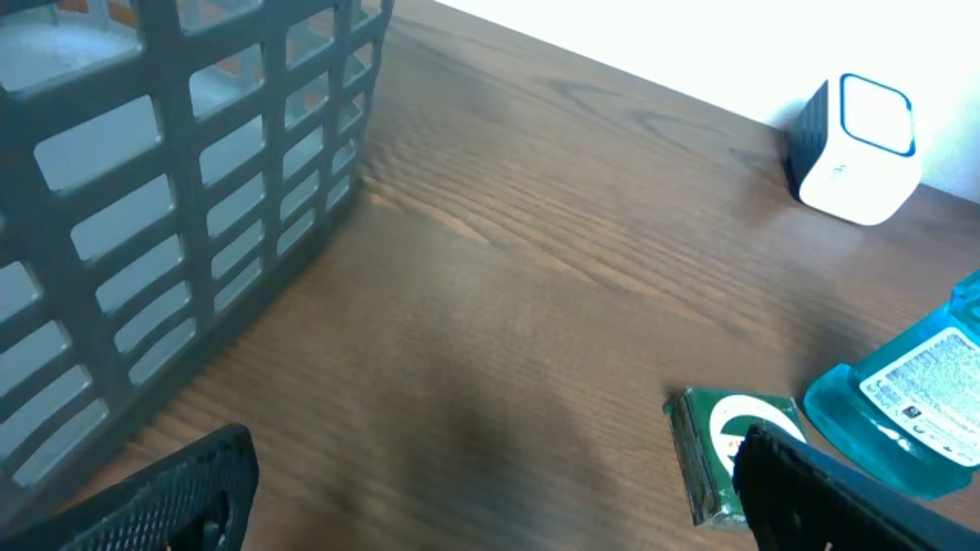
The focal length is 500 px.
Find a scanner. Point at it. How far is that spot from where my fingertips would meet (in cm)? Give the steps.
Where the fingertips would meet: pixel (489, 452), depth ≈ 9.5 cm
Scanner: pixel (858, 146), depth ≈ 42.4 cm
Ahead = object depth − fingertip depth = 42.4 − 9.5 = 32.9 cm
Right of the fingertips ≈ 31.4 cm
Down from the fingertips ≈ -14.6 cm
Total distance = √(ahead² + right² + down²) = √(32.9² + 31.4² + (-14.6)²) = 47.8 cm
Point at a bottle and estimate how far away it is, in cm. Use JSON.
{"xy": [919, 389], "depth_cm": 23.9}
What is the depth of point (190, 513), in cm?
7.9
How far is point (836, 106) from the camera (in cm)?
44.5
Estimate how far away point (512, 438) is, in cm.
23.9
